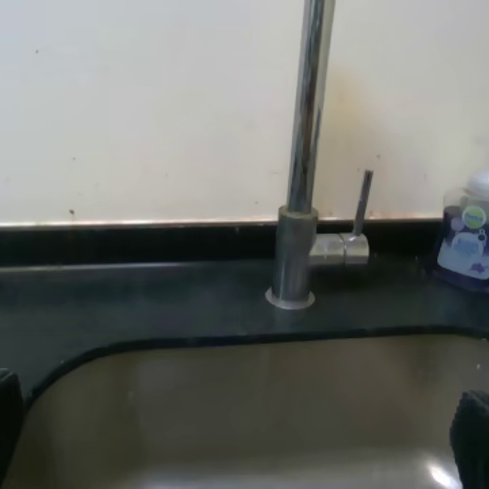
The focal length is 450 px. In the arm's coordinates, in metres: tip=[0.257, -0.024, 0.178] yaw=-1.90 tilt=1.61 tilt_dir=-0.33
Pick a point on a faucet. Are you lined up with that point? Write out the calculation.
Faucet: at (310, 150)
Going straight down, the gripper lands: below the image
Gap right in the image ≈ 0.056 m
Gap up in the image ≈ 0.311 m
Image right, in the arm's axes = (cos(yaw), sin(yaw)) = (cos(-1.90), sin(-1.90)) = (-0.323, -0.946)
Image up, in the arm's axes = (-sin(yaw), cos(yaw)) = (0.946, -0.323)
Move = gap right × image right + gap up × image up = 0.056 × (-0.323, -0.946) + 0.311 × (0.946, -0.323) = (0.276, -0.153) m
Target = tip + move = (0.257, -0.024) + (0.276, -0.153) = (0.533, -0.177) m
Length of the move = √(0.276² + (-0.153)²) = 0.316 m
Lined up (within 0.02 m)? 0.316 ≥ 0.02, so no
